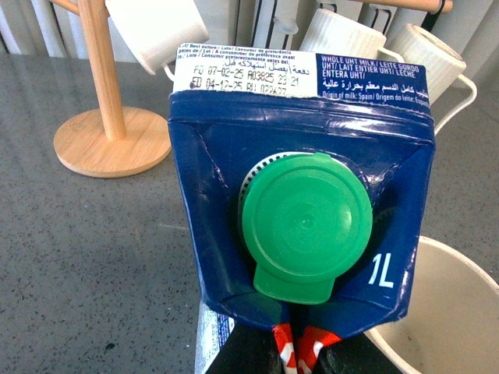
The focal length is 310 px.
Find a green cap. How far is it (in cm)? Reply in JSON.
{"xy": [307, 210], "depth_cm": 6.9}
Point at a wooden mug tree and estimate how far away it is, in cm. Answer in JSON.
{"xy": [113, 140], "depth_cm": 34.3}
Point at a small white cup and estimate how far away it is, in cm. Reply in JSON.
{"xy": [447, 334], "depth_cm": 20.8}
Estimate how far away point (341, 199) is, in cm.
6.9
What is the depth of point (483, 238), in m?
0.333
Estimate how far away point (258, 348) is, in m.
0.062
